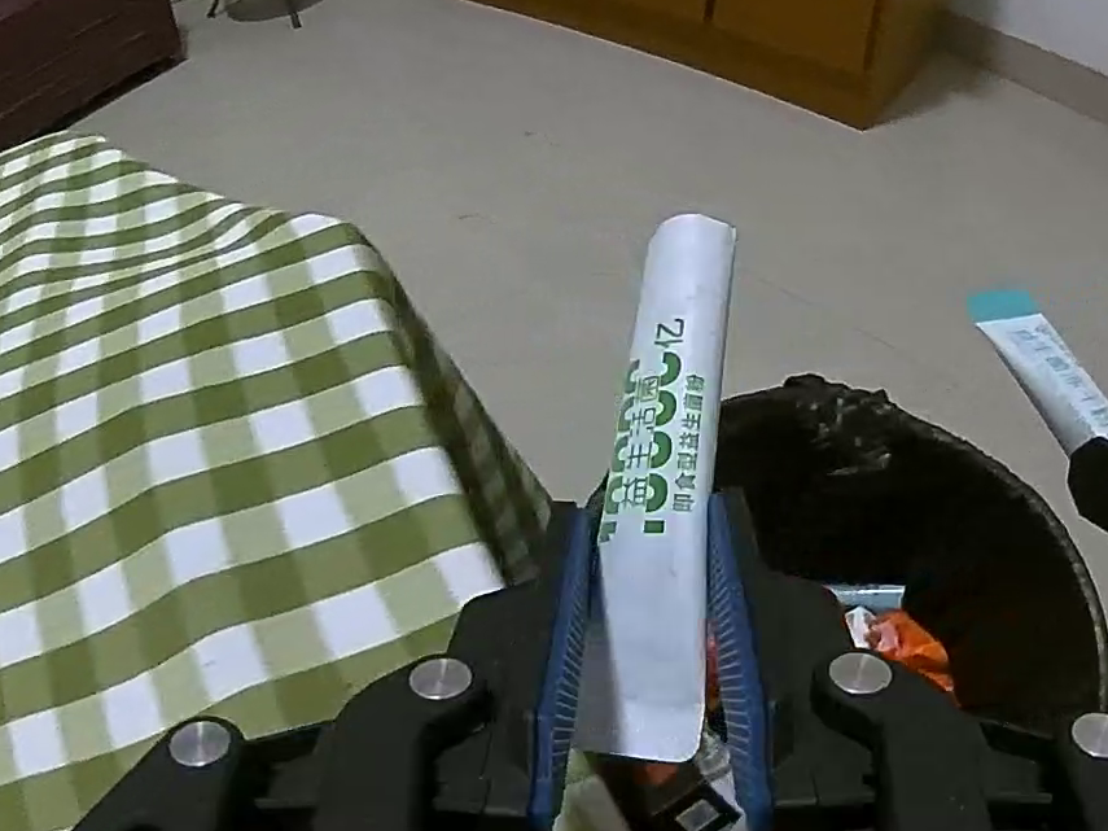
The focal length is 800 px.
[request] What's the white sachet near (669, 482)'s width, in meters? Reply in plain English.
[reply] Side to side, the width of the white sachet near (669, 482) is about 0.017 m.
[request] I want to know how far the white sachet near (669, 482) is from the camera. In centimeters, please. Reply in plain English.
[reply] Seen from the camera, the white sachet near (669, 482) lies at a depth of 12.6 cm.
